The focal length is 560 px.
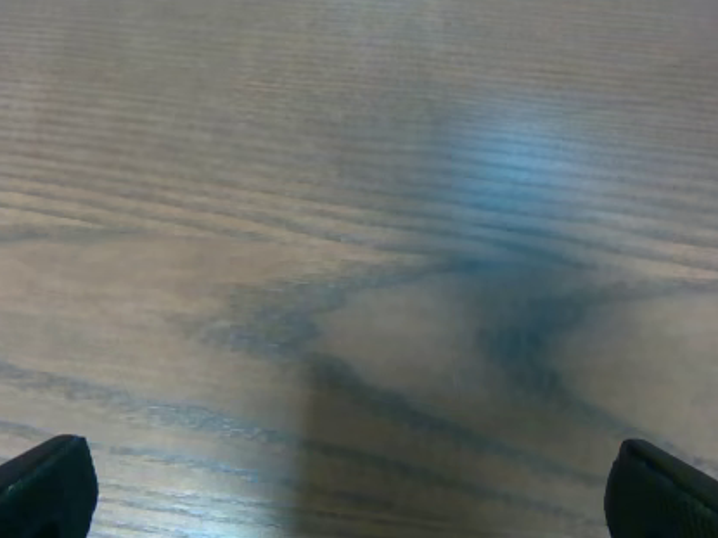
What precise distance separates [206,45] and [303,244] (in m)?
0.119

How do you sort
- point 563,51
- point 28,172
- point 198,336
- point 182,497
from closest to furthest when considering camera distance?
point 182,497 → point 198,336 → point 28,172 → point 563,51

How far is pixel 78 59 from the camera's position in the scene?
269 mm

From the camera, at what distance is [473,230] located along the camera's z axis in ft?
0.757

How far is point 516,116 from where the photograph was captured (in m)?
0.251

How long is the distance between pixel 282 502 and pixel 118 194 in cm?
14.5

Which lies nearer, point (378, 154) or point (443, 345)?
point (443, 345)

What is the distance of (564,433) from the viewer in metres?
0.201

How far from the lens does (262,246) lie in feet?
0.753

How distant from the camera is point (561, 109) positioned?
0.828 feet

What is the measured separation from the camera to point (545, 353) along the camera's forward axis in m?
0.211

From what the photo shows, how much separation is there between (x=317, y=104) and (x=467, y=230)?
9.0 cm

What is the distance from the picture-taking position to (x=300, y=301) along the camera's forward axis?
0.220m

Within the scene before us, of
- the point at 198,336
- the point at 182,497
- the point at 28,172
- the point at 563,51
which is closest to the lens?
the point at 182,497

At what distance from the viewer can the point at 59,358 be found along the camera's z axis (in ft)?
0.700

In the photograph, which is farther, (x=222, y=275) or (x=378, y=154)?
(x=378, y=154)

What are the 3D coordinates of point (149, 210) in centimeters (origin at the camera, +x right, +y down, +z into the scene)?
(-8.9, -2.5, 23.6)

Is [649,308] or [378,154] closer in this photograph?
[649,308]

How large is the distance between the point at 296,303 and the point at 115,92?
0.454ft

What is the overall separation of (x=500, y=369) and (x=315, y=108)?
0.139 m

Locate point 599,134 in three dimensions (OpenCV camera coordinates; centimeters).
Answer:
(10.5, -5.9, 24.7)

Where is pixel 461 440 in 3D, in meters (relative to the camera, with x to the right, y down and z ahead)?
(0.036, 0.061, 0.200)

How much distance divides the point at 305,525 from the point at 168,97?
19.4 centimetres
